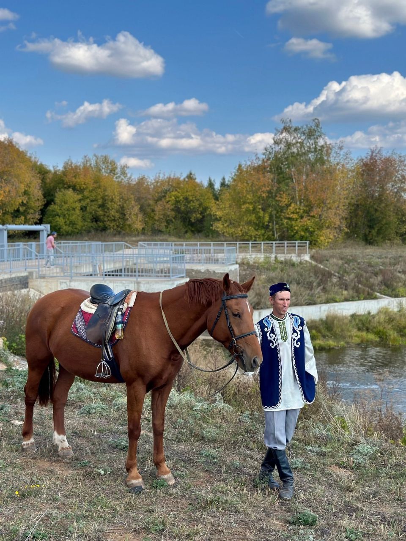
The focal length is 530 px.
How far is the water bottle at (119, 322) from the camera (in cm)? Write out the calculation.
Edge pixels: (120, 305), (119, 339)
True span ≈ 31.1 cm
Apparent span = √((120 - 119)² + (339 - 305)²) = 34 px
Depth = focal length × true span / apparent span = 530 × 31.1 / 34 = 484.8 cm
